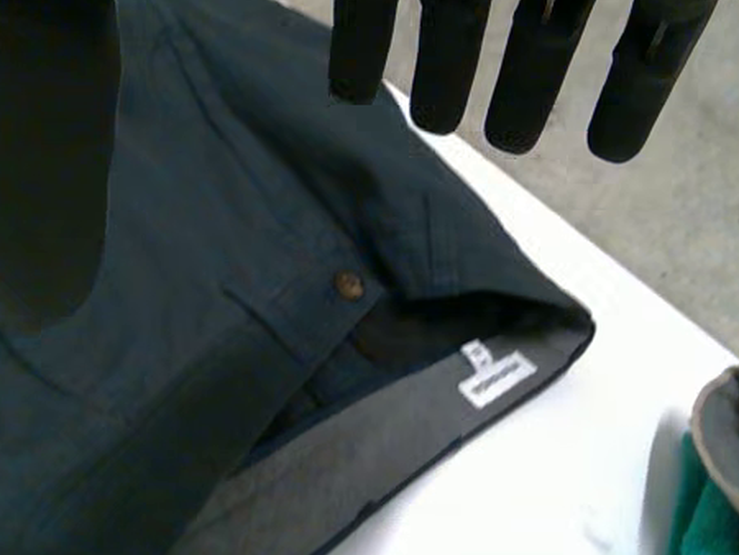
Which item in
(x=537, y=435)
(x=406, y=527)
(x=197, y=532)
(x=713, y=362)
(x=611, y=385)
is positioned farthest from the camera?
(x=713, y=362)

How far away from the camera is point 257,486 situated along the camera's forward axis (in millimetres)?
241

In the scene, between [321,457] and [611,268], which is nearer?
[321,457]

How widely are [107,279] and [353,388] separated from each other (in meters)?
0.12

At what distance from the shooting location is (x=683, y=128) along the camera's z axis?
594 millimetres

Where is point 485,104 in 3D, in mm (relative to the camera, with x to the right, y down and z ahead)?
(119, -179, 672)

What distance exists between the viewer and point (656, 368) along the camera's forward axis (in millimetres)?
506

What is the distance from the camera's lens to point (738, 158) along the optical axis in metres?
0.58

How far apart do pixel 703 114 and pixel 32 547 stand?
1.987ft

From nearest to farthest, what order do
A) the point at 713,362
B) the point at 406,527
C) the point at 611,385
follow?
the point at 406,527 → the point at 611,385 → the point at 713,362

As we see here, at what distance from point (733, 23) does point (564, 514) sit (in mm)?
459

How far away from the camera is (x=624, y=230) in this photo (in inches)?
25.39

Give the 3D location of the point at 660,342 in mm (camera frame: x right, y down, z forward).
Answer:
(247, 55, 553)

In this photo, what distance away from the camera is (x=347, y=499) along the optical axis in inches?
10.09

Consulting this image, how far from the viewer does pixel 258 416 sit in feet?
0.86

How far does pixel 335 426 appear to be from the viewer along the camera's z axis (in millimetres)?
281

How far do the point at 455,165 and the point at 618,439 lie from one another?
30.7 centimetres

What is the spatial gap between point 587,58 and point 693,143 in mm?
125

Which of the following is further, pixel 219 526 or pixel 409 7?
pixel 409 7

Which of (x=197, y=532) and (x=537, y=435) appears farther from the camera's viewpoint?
(x=537, y=435)

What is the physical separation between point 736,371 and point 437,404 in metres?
0.19

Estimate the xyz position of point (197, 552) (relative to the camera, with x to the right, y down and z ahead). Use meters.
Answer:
(-0.057, 0.092, 0.212)

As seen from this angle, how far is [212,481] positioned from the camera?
233 mm
